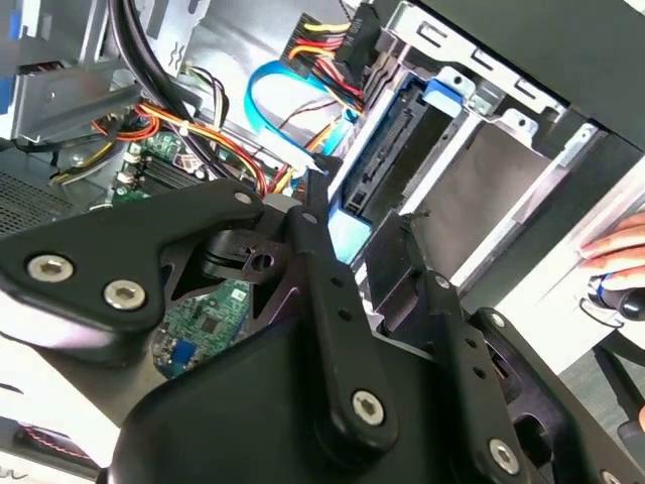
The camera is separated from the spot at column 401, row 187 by 0.20 m.
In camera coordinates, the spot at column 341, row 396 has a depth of 0.06 m.
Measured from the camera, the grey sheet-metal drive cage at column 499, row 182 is 0.24 m away.
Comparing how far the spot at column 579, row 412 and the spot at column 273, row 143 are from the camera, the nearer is the spot at column 579, row 412.
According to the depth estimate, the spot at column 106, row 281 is 0.07 m from the camera.
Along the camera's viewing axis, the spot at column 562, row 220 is 0.18 m out.
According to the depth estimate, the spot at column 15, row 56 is 0.16 m from the camera.
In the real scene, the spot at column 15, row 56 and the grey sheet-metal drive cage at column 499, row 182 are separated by 0.25 m, point to point.
